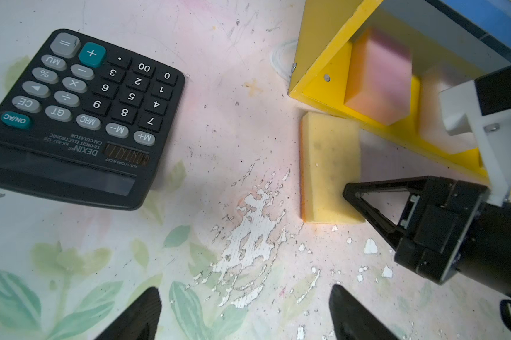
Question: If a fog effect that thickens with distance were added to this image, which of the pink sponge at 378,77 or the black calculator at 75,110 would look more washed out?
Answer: the pink sponge

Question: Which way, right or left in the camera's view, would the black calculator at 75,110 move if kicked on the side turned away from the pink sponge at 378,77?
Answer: right

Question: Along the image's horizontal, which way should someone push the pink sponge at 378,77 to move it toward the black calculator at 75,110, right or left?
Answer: left

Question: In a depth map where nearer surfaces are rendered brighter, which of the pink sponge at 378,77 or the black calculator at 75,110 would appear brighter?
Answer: the black calculator

